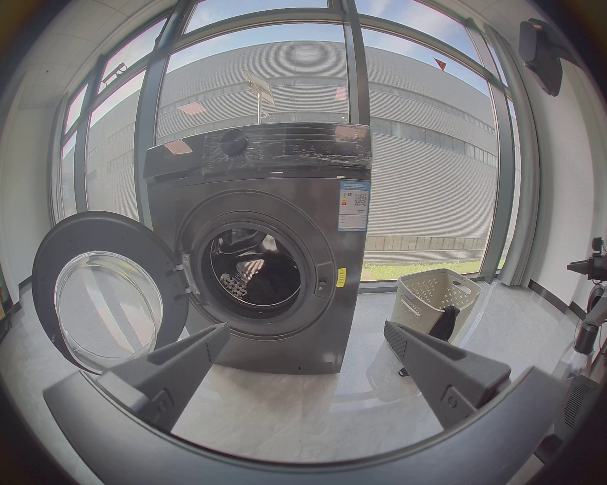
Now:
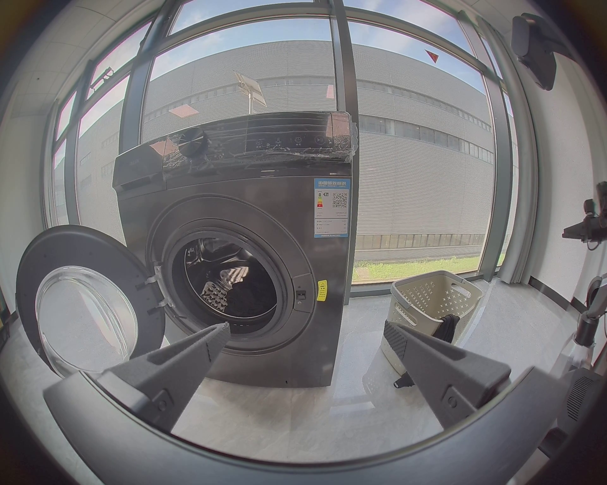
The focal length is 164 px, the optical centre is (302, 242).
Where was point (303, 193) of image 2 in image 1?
[330, 193]
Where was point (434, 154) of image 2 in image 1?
[439, 159]
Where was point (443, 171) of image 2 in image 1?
[447, 176]
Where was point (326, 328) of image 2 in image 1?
[342, 313]
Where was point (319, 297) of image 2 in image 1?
[338, 284]
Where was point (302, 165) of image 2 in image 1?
[331, 169]
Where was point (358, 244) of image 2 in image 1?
[366, 243]
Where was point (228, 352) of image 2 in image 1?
[247, 338]
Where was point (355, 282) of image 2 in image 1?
[362, 280]
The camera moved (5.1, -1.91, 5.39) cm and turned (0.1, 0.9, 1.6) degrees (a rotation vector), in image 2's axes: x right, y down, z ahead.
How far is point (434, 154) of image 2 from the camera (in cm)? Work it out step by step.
Match in image 1: (439, 159)
Lens distortion: too large to triangulate
Estimated depth ≈ 81.1 cm
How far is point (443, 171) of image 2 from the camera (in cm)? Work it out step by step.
Match in image 1: (447, 176)
Lens distortion: too large to triangulate
Estimated depth ≈ 84.8 cm
